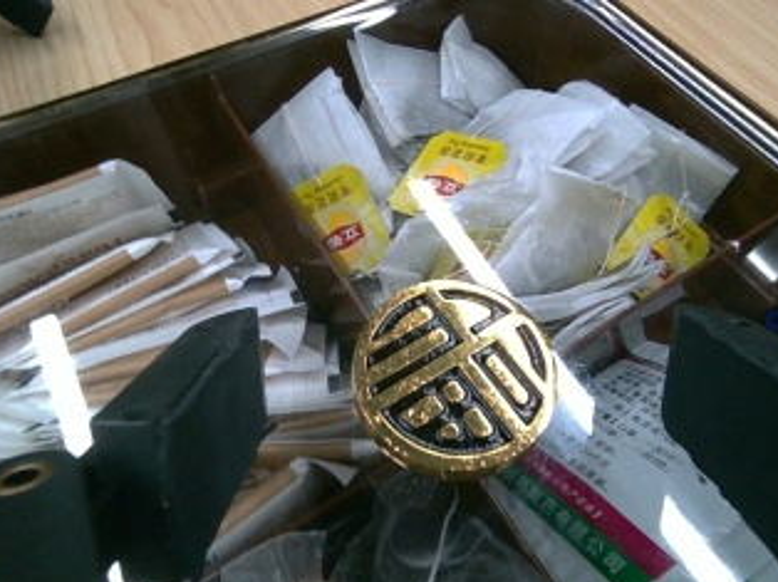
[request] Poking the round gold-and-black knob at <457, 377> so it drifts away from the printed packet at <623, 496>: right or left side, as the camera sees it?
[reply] right
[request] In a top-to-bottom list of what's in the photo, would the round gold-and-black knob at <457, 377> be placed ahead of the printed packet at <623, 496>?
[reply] yes
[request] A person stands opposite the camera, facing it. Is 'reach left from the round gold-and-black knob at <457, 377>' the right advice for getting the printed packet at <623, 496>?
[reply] yes
